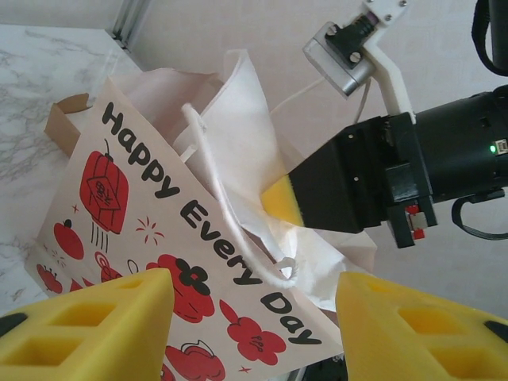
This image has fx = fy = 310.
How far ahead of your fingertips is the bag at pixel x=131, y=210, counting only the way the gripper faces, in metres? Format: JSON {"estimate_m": 0.102}
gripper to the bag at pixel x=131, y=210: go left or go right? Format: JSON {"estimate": "left"}
